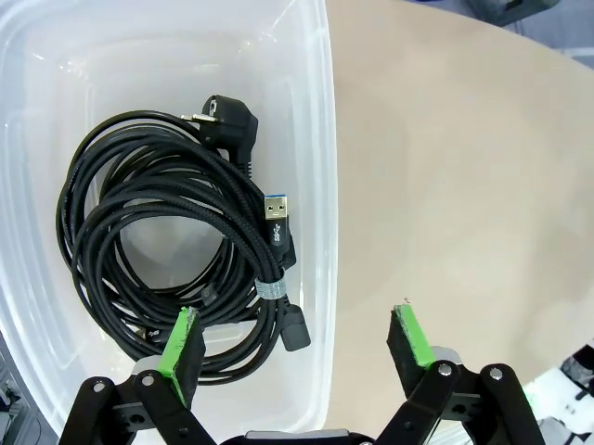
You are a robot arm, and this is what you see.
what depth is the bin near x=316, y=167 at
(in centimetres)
about 18.1 cm
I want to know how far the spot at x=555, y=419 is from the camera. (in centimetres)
about 65.2 cm
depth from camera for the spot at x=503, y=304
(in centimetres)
about 40.8 cm
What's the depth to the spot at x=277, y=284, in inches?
about 8.0 in
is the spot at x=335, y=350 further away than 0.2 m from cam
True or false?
true
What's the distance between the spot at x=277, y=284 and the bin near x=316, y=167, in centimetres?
about 7.4 cm
